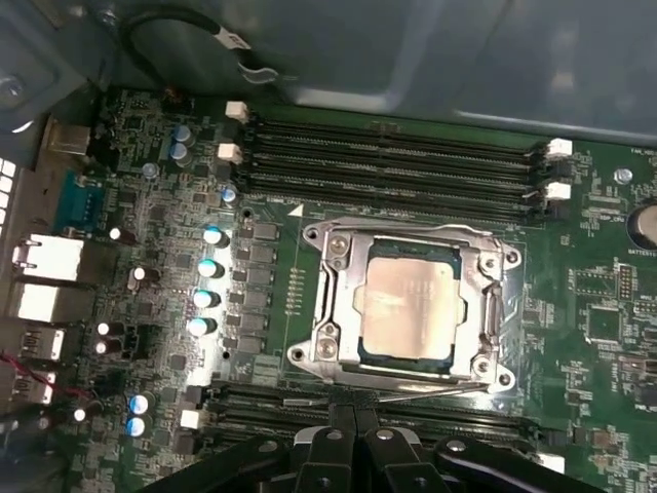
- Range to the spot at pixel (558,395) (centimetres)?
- Approximately 18.6 centimetres.
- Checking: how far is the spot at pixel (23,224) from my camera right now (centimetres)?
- I'd estimate 16.5 centimetres.
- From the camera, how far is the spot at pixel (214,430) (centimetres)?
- Around 17.5 centimetres.
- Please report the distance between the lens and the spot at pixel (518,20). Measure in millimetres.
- The depth is 133 millimetres.
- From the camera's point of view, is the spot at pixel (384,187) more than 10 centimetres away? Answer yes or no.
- Yes
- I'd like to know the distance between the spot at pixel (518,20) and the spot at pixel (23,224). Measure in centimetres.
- My estimate is 20.2 centimetres.
